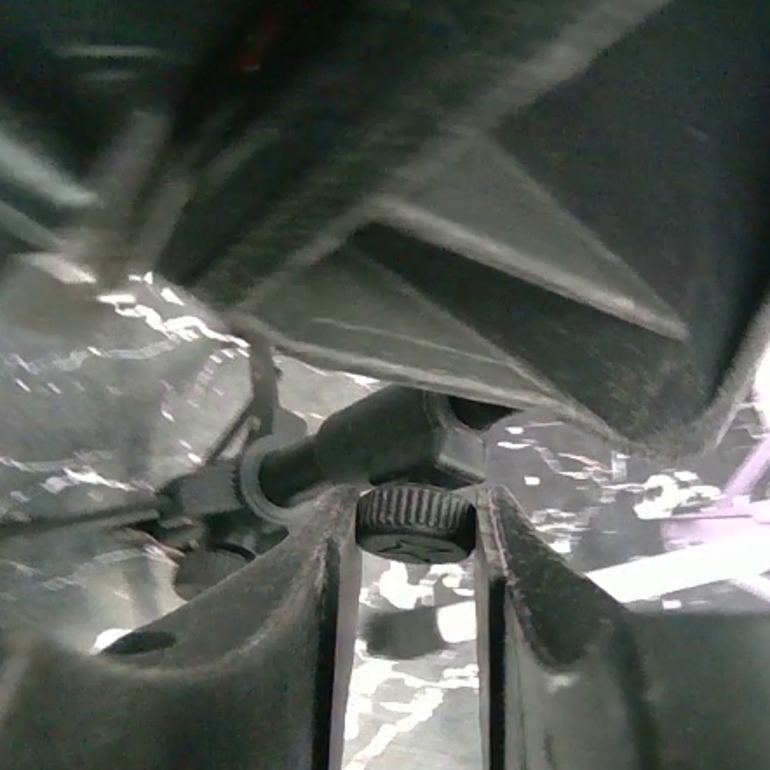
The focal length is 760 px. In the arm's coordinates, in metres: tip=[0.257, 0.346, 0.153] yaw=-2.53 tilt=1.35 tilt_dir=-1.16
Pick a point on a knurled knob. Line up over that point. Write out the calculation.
Knurled knob: at (415, 514)
Going straight down, the gripper lands at: (418, 501)
Gap right in the picture ≈ -0.013 m
Gap up in the picture ≈ -0.008 m
Picture right, in the arm's axes = (cos(yaw), sin(yaw)) = (cos(-2.53), sin(-2.53)) = (-0.819, -0.574)
Picture up, in the arm's axes = (-sin(yaw), cos(yaw)) = (0.574, -0.819)
Move = gap right * picture right + gap up * picture up = -0.013 * (-0.819, -0.574) + (-0.008) * (0.574, -0.819) = (0.006, 0.014) m
New position = tip + move = (0.257, 0.346) + (0.006, 0.014) = (0.263, 0.360) m
Distance to move = sqrt(0.006^2 + 0.014^2) = 0.015 m
Lined up already (within 0.02 m)? 0.015 < 0.02, so yes
